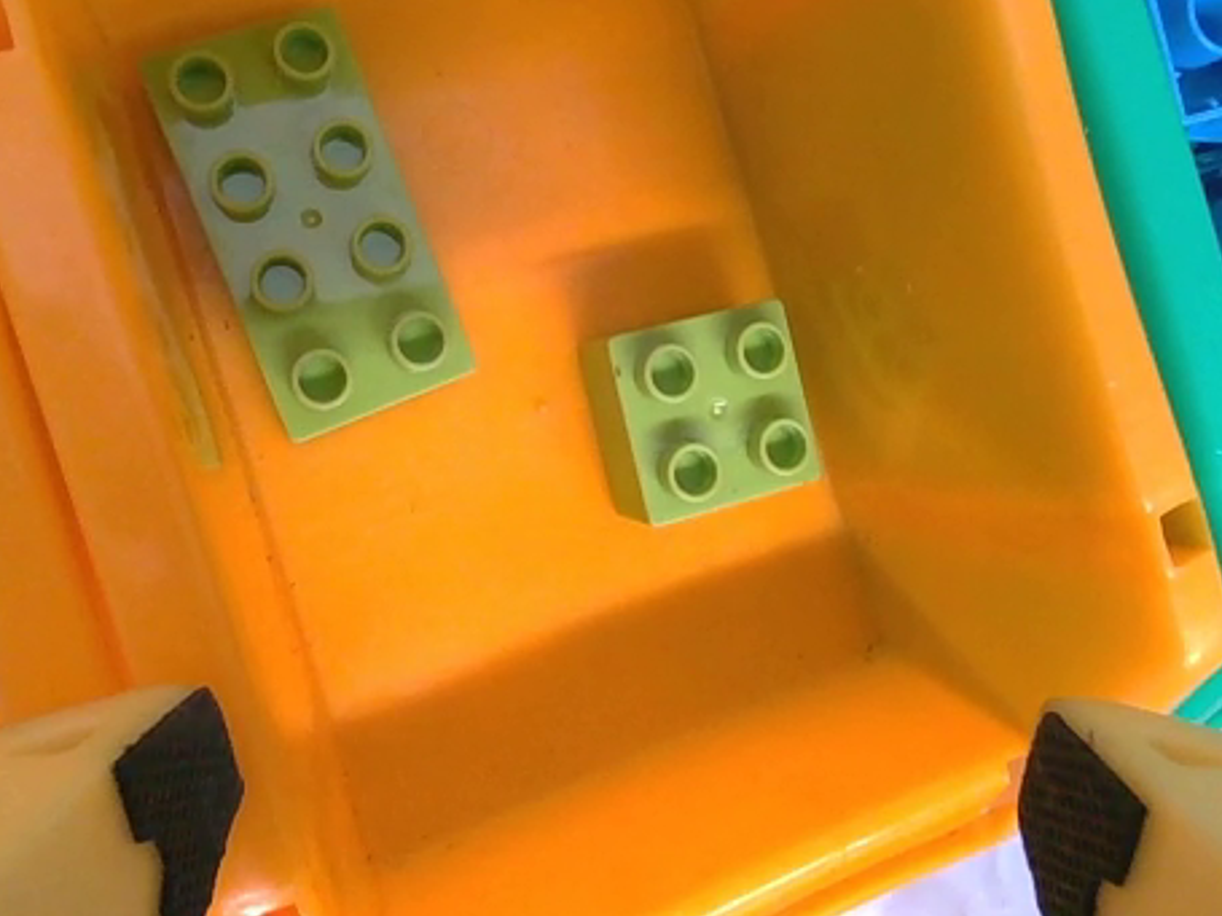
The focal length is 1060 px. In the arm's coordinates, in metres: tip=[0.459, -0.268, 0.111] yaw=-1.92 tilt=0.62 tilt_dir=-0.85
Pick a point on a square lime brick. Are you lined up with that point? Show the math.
Square lime brick: at (702, 409)
Where the gripper would land if lowered straight down: (449, 602)
Offset right in the picture: about 0.036 m
Offset up in the picture: about 0.032 m
Picture right, in the arm's axes = (cos(yaw), sin(yaw)) = (cos(-1.92), sin(-1.92)) = (-0.342, -0.940)
Picture up, in the arm's axes = (-sin(yaw), cos(yaw)) = (0.940, -0.342)
Move = offset right * picture right + offset up * picture up = 0.036 * (-0.342, -0.940) + 0.032 * (0.940, -0.342) = (0.018, -0.045) m
New position = tip + move = (0.459, -0.268) + (0.018, -0.045) = (0.477, -0.313) m
Length of the move = sqrt(0.018^2 + (-0.045)^2) = 0.048 m
Lined up (within 0.02 m)? 0.048 >= 0.02, so no
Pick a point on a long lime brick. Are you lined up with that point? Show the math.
Long lime brick: at (310, 218)
Where the gripper would land if lowered straight down: (449, 602)
Offset right in the picture: about -0.025 m
Offset up in the picture: about 0.061 m
Picture right, in the arm's axes = (cos(yaw), sin(yaw)) = (cos(-1.92), sin(-1.92)) = (-0.342, -0.940)
Picture up, in the arm's axes = (-sin(yaw), cos(yaw)) = (0.940, -0.342)
Move = offset right * picture right + offset up * picture up = -0.025 * (-0.342, -0.940) + 0.061 * (0.940, -0.342) = (0.066, 0.003) m
New position = tip + move = (0.459, -0.268) + (0.066, 0.003) = (0.525, -0.265) m
Length of the move = sqrt(0.066^2 + 0.003^2) = 0.066 m
Lined up (within 0.02 m)? 0.066 >= 0.02, so no
